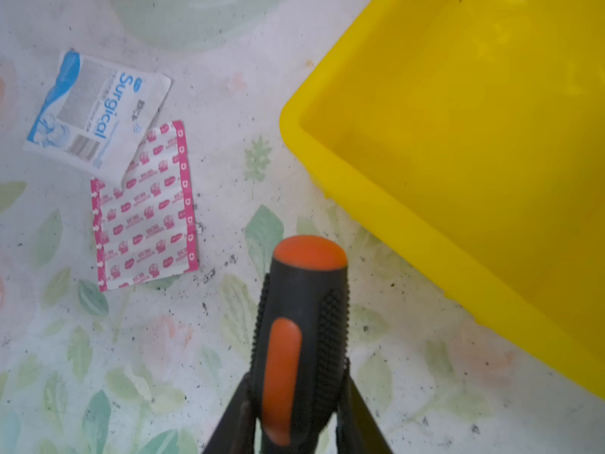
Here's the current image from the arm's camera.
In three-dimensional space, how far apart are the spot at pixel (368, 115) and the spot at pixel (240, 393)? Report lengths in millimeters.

roughly 174 millimetres

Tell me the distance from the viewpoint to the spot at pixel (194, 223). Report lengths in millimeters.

roughly 190 millimetres

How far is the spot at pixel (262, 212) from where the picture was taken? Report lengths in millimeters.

roughly 186 millimetres

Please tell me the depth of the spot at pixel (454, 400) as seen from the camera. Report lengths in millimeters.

roughly 157 millimetres

